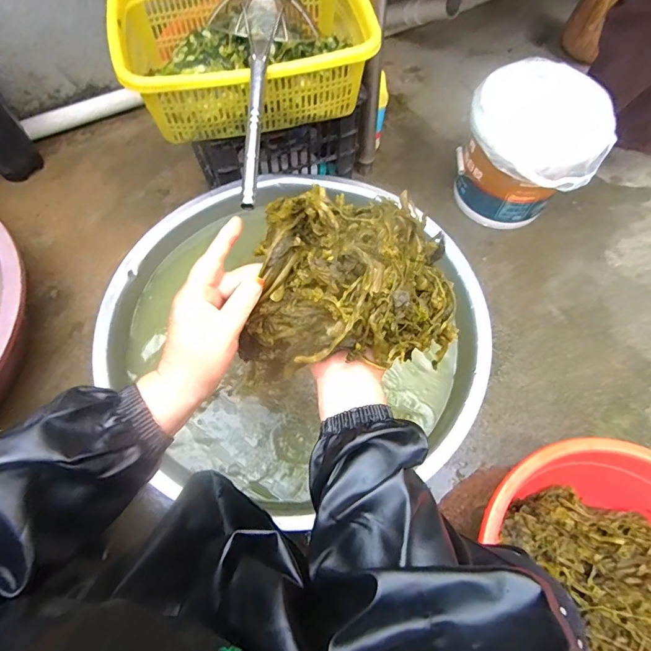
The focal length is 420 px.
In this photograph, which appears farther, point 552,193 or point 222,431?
point 552,193

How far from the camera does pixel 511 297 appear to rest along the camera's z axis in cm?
94.3

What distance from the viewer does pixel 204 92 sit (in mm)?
683

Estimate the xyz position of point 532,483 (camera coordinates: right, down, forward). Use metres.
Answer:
(0.387, 0.295, 0.781)

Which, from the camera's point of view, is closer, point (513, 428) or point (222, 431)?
point (222, 431)

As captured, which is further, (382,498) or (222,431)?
(222,431)

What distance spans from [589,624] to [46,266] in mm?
1233

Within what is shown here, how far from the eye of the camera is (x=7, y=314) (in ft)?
2.333

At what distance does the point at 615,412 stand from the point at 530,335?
21.2 cm

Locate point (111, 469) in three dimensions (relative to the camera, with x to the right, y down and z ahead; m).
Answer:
(-0.156, 0.105, 0.305)

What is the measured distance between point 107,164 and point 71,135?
145mm

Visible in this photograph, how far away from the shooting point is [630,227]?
1.034 m

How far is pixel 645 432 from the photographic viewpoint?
816mm

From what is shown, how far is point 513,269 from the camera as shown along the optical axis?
0.976 m

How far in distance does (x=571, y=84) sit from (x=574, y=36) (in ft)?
1.845

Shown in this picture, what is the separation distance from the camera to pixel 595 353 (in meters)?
0.882

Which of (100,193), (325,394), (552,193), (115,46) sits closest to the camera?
(325,394)

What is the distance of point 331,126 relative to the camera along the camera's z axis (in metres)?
0.878

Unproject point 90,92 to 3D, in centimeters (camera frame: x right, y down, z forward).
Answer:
(-63.4, -63.1, 113.2)

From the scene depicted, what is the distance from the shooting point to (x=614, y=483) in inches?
28.11

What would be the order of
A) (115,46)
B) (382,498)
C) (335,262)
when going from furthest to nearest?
(115,46)
(335,262)
(382,498)

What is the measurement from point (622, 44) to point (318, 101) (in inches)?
23.82

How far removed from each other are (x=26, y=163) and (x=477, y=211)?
110.6 centimetres
